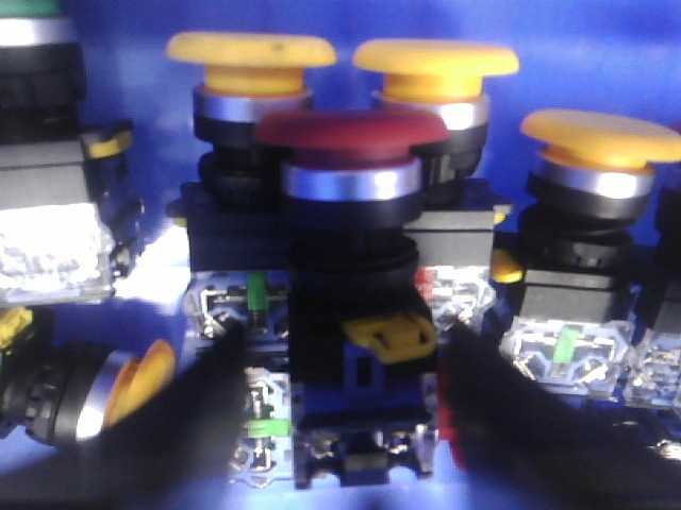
[request] Turned a quarter turn clockwise, would the red button @ (327, 138) sit above the yellow button @ (431, 71) in the picture?
[A] yes
[B] no
[reply] [A]
[request] Always grabbing the rightmost remaining item in view, which of the yellow button @ (431, 71) or the red button @ (327, 138) gets picked second?
[A] the red button
[B] the yellow button
[reply] [A]
